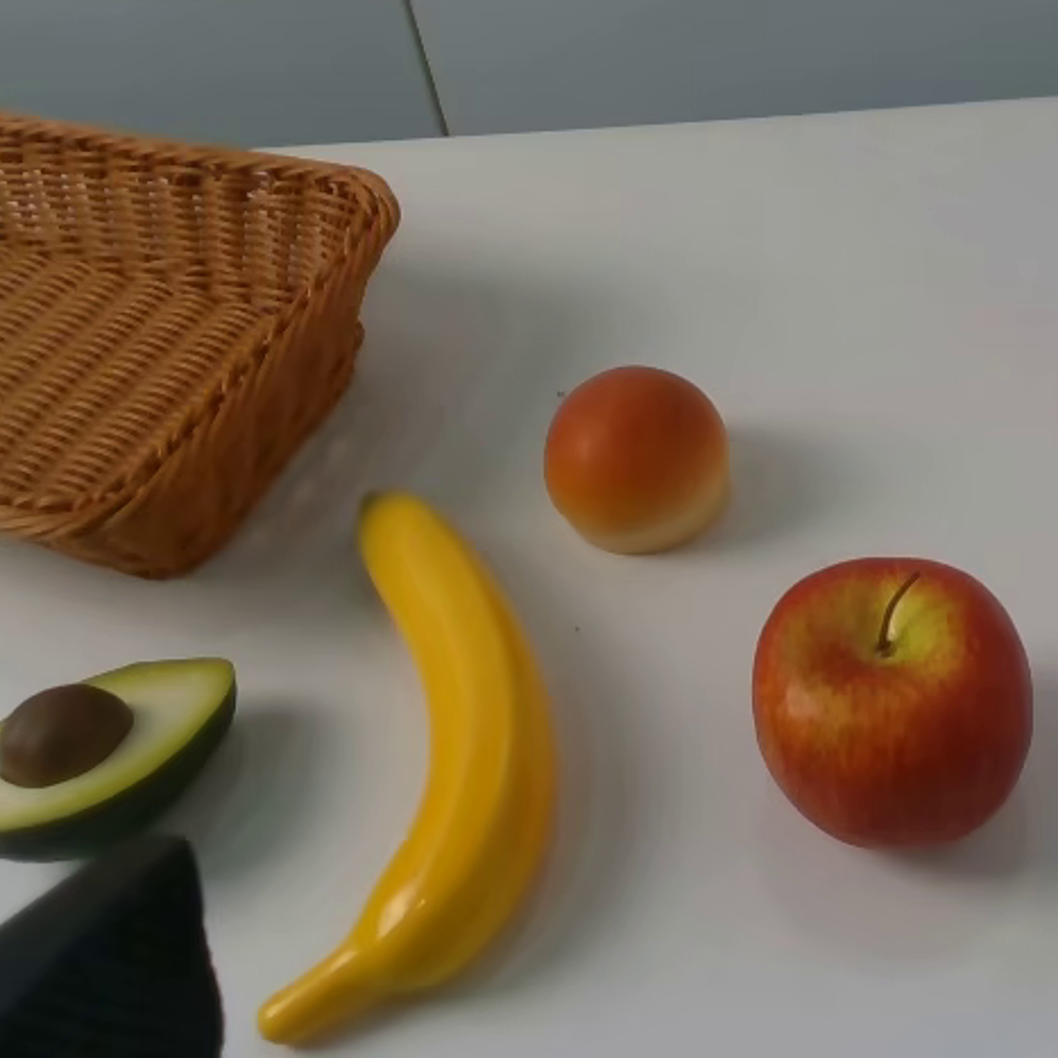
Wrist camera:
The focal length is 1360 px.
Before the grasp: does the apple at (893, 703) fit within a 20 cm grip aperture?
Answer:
Yes.
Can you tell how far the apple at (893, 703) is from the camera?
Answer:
13.8 in.
